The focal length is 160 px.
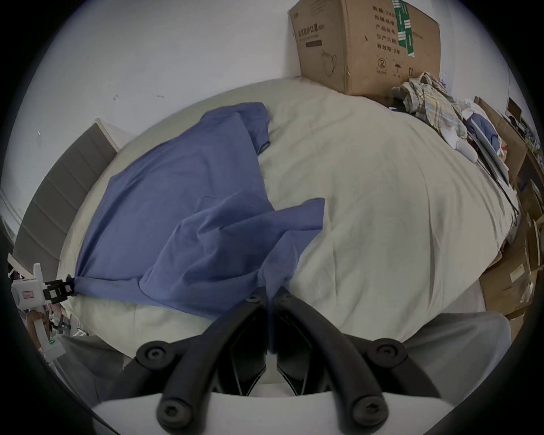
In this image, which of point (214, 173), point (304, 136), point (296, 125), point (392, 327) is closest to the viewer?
point (392, 327)

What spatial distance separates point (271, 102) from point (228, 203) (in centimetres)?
41.7

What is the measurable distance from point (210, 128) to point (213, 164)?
0.507 ft

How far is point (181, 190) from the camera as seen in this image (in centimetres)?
23.7

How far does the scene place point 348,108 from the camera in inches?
12.85

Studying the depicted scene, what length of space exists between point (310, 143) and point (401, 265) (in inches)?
8.75

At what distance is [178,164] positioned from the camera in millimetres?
278

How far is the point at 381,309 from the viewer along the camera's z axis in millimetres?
108

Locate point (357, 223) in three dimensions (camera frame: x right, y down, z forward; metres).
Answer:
(0.092, 0.006, 0.157)

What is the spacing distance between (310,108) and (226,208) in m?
0.35

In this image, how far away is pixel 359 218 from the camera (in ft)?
0.53

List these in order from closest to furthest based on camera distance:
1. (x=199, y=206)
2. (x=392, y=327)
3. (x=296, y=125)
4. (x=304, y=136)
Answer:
(x=392, y=327), (x=199, y=206), (x=304, y=136), (x=296, y=125)

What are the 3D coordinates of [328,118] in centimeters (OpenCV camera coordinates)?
(12.4, -21.7, 29.6)

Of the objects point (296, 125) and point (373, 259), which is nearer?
point (373, 259)

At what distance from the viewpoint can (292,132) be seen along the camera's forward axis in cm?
27.8

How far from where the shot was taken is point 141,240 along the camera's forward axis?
0.21 meters

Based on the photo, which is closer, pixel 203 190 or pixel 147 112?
pixel 203 190

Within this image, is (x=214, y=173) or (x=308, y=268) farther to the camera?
(x=214, y=173)

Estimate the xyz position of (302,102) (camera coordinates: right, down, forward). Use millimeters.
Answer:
(86, -326, 377)

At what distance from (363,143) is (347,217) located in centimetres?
16.4

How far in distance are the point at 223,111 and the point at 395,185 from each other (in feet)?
1.39

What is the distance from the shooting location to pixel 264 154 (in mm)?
250

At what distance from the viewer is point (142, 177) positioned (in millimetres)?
302
